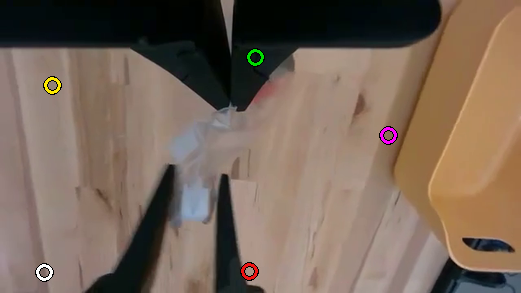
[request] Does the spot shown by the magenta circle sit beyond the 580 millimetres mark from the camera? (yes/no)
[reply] no
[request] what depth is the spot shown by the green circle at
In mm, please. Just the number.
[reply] 62
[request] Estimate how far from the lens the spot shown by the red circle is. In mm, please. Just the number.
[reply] 395
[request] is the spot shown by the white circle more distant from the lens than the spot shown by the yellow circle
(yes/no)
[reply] yes
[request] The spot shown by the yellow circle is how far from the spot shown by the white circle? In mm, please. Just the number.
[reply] 262
